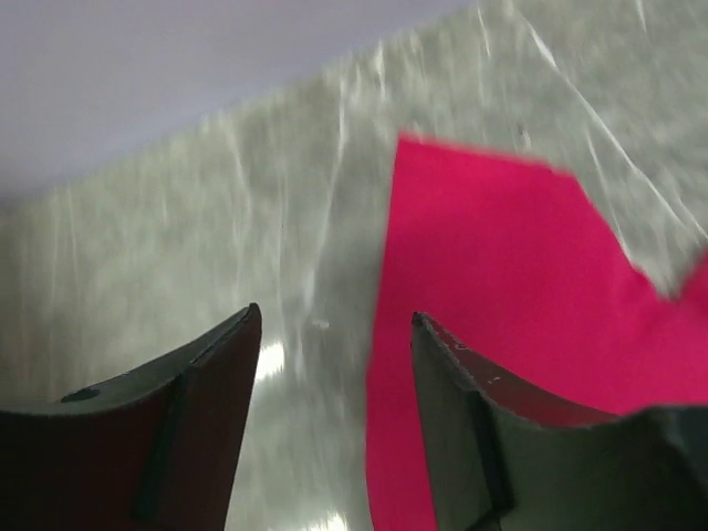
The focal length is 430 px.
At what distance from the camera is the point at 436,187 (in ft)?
0.841

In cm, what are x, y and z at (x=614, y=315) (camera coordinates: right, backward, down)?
(15.1, -24.8, 2.7)

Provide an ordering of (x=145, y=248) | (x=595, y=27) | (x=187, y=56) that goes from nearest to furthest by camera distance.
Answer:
(x=187, y=56)
(x=145, y=248)
(x=595, y=27)

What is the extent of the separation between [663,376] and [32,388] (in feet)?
1.156

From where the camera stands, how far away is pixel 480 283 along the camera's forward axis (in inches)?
9.83

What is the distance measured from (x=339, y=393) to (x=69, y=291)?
164 millimetres

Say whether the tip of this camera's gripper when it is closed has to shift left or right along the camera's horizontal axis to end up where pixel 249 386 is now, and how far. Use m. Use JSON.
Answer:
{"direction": "left", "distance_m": 0.026}

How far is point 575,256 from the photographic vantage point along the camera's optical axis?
0.253 m

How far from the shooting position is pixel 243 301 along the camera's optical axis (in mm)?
247

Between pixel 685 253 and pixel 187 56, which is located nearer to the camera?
pixel 187 56

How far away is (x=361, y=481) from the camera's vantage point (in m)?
0.238

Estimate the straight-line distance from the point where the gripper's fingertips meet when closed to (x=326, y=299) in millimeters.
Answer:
99

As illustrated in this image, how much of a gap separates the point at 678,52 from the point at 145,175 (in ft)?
1.103

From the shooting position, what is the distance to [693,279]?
25.4 centimetres

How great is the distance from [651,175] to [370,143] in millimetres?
172

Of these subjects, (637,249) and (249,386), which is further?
(637,249)

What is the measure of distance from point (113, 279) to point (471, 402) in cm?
23.3

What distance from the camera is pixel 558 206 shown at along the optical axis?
0.843 feet

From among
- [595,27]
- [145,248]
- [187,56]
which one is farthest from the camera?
[595,27]

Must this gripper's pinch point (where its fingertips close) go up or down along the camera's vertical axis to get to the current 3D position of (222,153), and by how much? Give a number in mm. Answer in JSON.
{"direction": "up", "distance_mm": 86}

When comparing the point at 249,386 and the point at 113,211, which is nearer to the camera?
the point at 249,386

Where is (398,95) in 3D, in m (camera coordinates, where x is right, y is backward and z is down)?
(0.028, -0.261, -0.104)

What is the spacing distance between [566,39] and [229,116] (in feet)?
0.703

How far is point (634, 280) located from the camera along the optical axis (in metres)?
0.252

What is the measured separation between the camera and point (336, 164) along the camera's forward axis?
256 mm

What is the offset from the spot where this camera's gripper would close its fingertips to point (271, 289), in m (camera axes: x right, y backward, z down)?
(-0.040, -0.098, -0.006)

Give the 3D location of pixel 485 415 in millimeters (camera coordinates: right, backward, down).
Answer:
(21, -68, 23)
